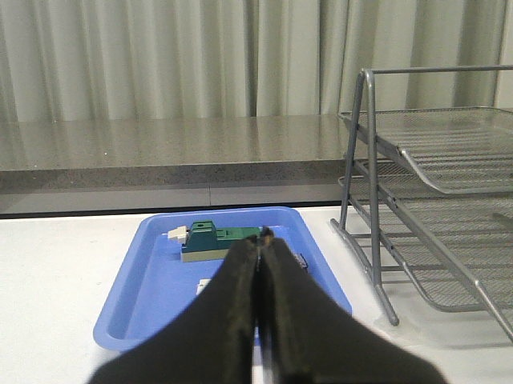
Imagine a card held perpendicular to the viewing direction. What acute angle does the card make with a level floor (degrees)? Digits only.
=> 70
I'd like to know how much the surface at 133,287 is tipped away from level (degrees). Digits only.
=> 62
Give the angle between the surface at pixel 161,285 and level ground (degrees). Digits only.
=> 2
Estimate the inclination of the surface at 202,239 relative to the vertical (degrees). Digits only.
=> 3
